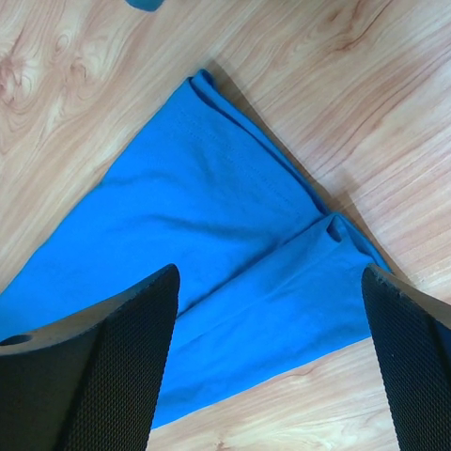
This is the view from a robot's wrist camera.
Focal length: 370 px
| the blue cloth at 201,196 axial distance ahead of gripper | 0.085 m |
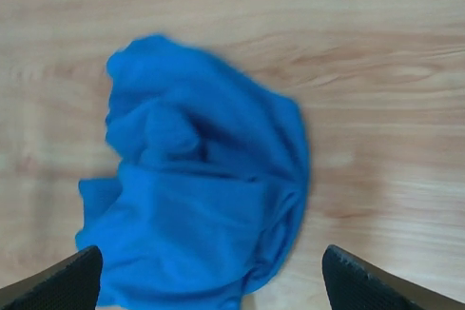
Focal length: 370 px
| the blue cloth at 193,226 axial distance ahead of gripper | 0.079 m |
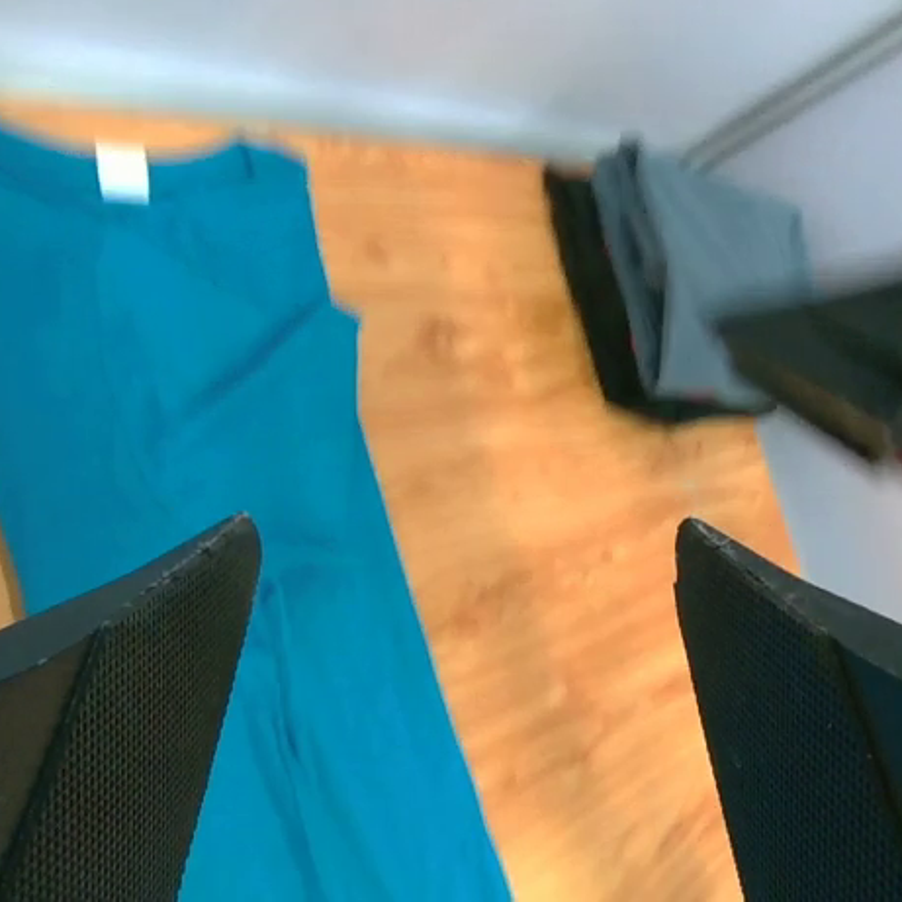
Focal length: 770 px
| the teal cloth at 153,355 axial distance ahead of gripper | 0.210 m |
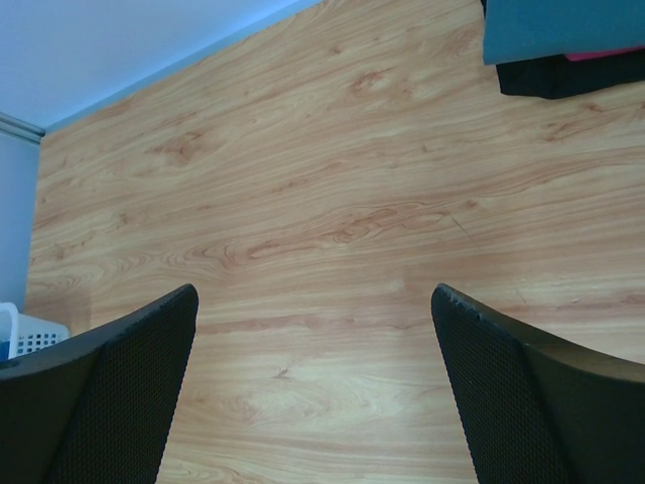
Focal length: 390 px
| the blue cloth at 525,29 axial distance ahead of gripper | 0.268 m |
